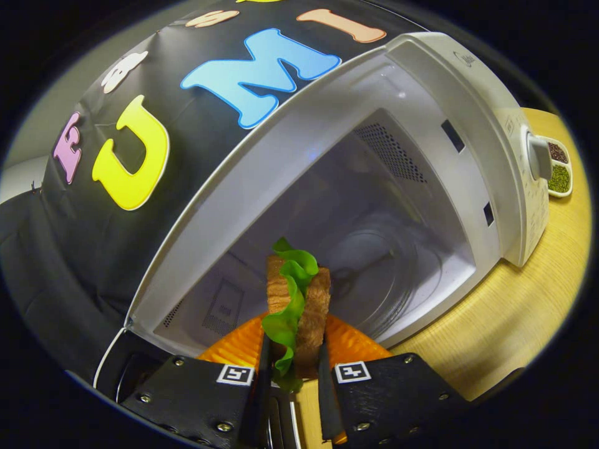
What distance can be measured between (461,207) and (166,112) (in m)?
0.59

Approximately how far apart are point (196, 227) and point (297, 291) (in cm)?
6.5

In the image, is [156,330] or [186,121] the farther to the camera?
[186,121]

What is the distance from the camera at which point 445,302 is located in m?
0.14

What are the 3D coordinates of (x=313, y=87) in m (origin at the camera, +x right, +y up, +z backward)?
(0.007, 0.069, -0.069)

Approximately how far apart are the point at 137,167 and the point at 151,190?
0.09 m

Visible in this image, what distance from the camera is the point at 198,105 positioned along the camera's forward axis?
35.0 cm

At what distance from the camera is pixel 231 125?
1.233 feet

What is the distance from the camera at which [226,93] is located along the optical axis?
34.8 centimetres

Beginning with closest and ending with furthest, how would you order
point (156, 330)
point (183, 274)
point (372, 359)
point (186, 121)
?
point (372, 359) → point (183, 274) → point (156, 330) → point (186, 121)

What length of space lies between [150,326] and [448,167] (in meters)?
0.26

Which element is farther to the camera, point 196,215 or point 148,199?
point 148,199

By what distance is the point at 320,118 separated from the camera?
7.6 centimetres

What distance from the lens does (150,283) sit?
3.80 inches

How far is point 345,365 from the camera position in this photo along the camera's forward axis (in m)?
0.06

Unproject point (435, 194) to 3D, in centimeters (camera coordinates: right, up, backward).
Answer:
(9.7, 2.4, -11.7)

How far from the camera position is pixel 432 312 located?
14.0 cm

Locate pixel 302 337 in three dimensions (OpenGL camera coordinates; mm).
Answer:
(2, -70, -93)

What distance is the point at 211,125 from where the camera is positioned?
37.1 centimetres

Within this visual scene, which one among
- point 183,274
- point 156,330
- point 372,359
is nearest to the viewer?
point 372,359

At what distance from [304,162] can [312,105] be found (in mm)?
30
